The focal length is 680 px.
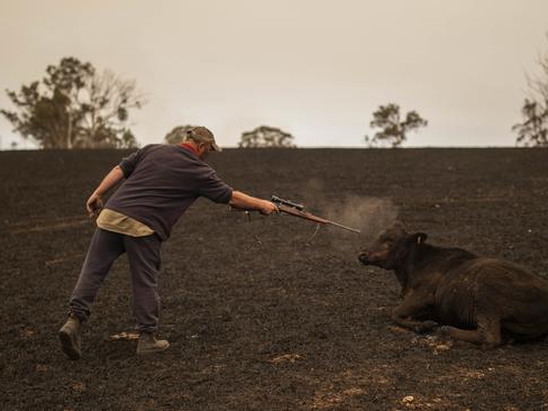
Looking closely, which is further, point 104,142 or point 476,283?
point 104,142

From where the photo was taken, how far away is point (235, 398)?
19.0 ft

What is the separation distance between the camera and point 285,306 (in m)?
9.35

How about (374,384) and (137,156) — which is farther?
(137,156)

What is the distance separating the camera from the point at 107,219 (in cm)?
703

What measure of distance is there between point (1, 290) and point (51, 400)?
5985mm

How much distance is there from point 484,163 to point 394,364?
61.2 ft

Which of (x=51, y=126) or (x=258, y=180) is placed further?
(x=51, y=126)

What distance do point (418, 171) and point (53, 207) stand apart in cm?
1171

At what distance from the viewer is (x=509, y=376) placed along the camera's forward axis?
600 centimetres

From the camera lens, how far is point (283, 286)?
34.7 feet

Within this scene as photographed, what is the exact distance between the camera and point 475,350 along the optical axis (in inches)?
273

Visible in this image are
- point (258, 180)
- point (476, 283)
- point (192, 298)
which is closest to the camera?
point (476, 283)

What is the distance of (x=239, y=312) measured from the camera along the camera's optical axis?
9106 mm

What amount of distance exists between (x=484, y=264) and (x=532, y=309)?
75 centimetres

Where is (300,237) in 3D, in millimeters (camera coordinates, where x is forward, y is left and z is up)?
(14887, -580, -702)

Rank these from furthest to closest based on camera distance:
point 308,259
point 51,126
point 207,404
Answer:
1. point 51,126
2. point 308,259
3. point 207,404

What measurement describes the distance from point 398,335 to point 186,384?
265 centimetres

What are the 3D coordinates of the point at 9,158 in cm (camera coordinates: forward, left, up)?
(2805, 1072, 189)

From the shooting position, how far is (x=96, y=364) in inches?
275

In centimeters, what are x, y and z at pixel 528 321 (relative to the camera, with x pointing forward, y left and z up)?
(692, -263, -120)

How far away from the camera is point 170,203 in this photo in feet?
23.6

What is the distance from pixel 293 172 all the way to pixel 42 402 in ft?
58.0
